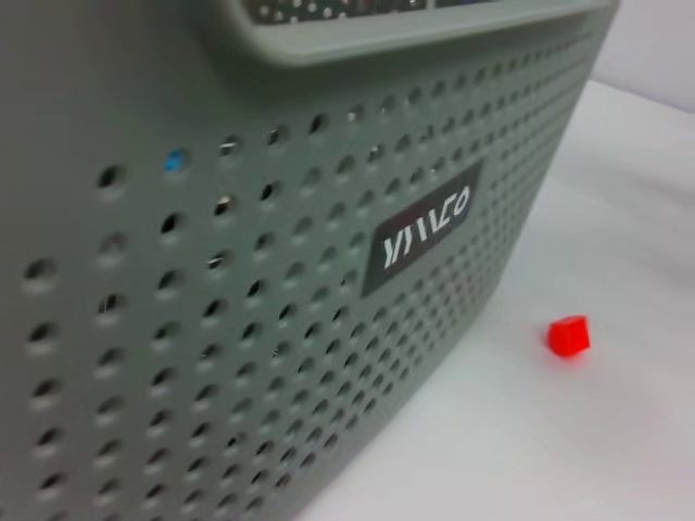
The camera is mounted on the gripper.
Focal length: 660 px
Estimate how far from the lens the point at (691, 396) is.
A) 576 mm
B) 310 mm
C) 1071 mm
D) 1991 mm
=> B) 310 mm
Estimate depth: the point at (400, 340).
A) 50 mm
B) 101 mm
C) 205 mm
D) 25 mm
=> C) 205 mm
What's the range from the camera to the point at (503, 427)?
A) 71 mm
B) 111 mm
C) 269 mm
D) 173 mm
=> C) 269 mm
